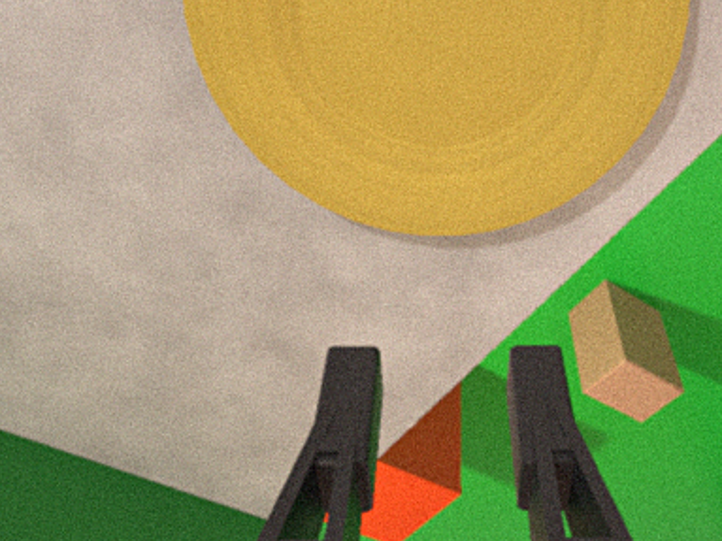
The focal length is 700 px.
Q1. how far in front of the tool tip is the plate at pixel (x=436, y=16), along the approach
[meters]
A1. around 0.191 m

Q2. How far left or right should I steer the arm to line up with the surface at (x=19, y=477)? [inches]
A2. left: 11.2 in

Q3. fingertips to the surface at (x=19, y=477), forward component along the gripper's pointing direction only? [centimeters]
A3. around 17.8 cm

